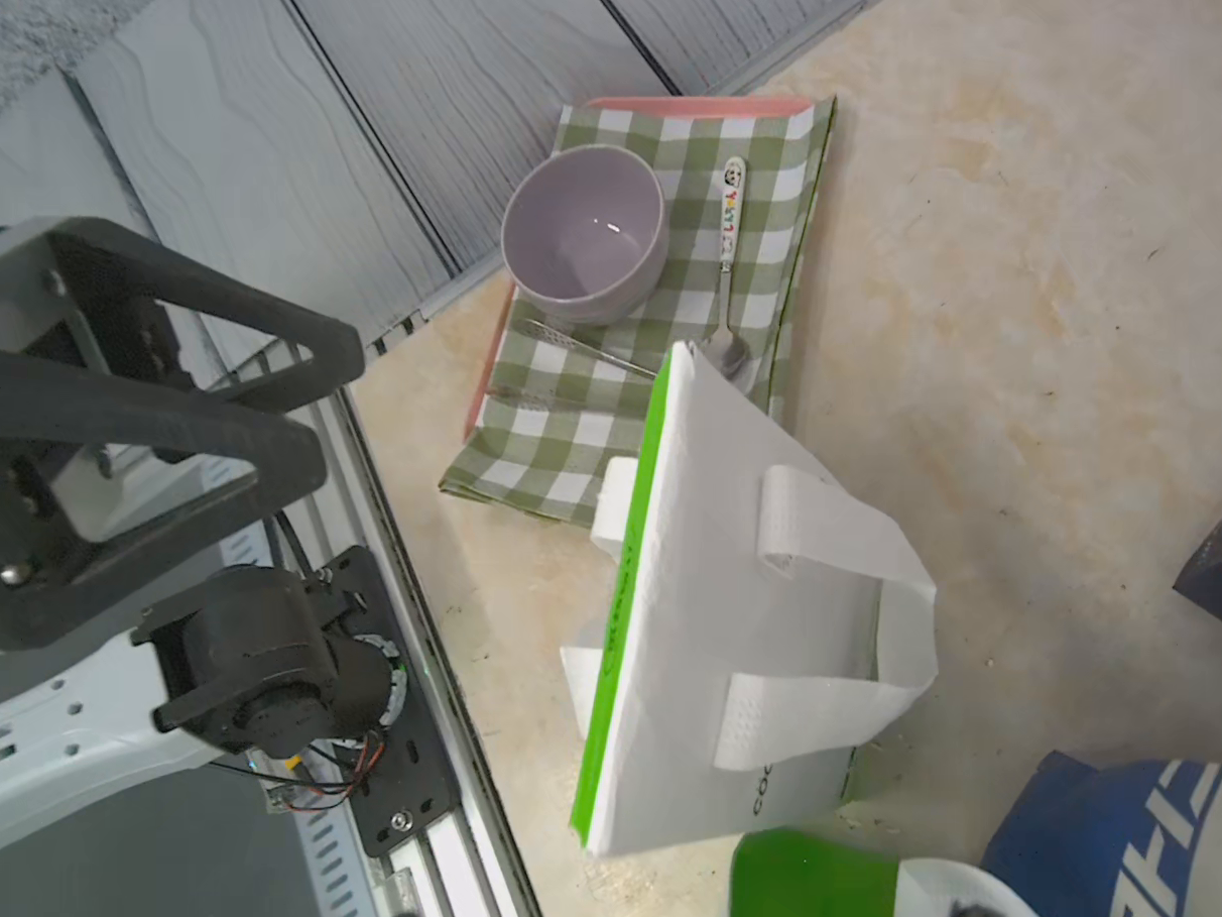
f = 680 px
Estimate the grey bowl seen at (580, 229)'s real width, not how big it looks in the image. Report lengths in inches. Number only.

4.5

